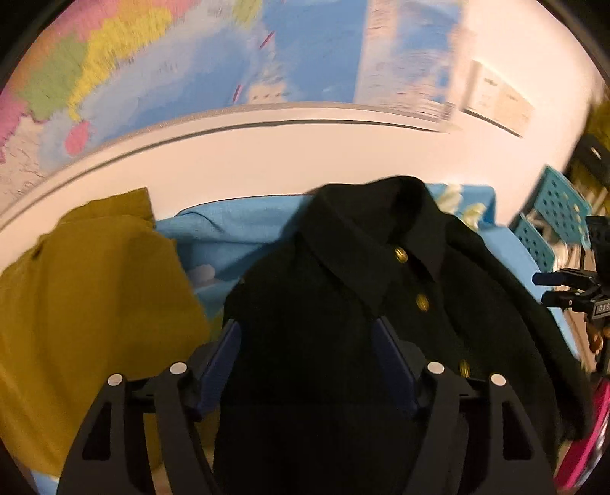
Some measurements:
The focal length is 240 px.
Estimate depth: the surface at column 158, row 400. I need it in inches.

2.1 inches.

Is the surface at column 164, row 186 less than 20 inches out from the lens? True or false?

True.

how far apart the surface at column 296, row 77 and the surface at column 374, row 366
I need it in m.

0.258 meters.

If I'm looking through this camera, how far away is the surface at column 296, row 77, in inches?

6.8 inches.

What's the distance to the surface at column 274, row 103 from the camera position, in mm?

187 millimeters.

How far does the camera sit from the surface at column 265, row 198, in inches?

10.1 inches.

